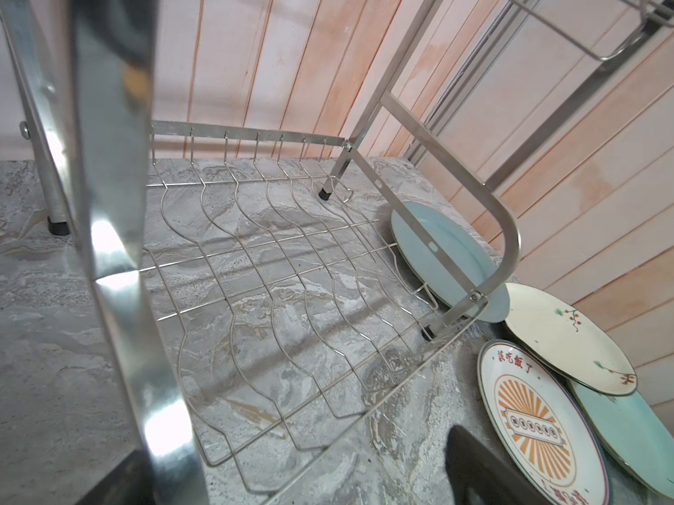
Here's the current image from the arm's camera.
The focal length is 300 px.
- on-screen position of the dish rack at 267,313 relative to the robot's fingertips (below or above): Above
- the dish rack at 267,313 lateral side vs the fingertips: Left
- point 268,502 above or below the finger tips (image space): Below
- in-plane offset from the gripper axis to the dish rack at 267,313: 3 cm to the left, 7 cm down
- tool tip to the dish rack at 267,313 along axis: 18 cm
